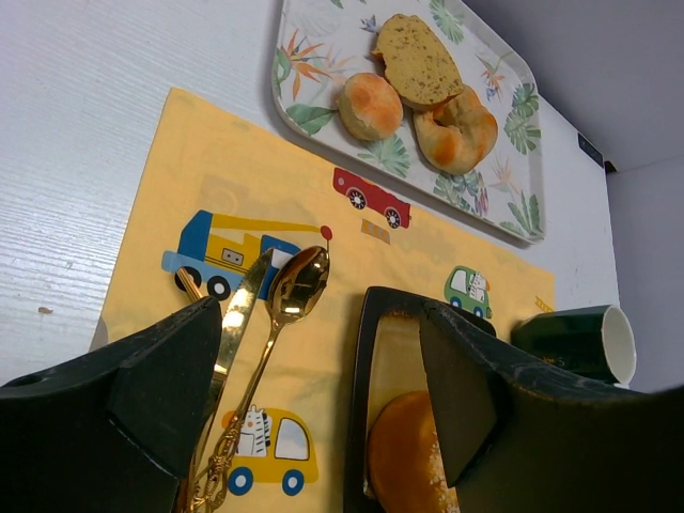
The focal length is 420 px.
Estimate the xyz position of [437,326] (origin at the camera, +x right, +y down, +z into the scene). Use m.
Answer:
(0.030, 0.019, 0.122)

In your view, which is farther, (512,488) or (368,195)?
(368,195)

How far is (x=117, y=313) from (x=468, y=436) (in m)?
0.24

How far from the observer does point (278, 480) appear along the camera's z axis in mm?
307

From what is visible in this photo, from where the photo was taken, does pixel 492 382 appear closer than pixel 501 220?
Yes

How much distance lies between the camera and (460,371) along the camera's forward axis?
101mm

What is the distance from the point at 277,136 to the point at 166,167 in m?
0.10

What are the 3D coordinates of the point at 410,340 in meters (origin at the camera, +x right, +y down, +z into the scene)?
(0.074, 0.077, 0.404)

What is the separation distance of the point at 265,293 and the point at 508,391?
267 millimetres

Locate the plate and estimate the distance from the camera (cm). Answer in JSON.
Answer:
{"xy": [369, 374], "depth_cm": 35.0}

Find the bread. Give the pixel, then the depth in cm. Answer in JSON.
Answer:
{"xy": [412, 460], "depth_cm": 29.9}

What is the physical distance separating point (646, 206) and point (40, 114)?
98.1 cm

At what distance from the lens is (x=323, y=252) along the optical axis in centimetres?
33.3

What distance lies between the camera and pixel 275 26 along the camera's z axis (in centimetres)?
38.7

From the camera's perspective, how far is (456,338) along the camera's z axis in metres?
0.10

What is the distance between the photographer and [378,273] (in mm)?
405

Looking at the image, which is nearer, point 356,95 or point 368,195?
point 356,95

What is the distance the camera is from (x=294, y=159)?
0.37 m

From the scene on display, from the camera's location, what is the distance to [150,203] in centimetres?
28.8
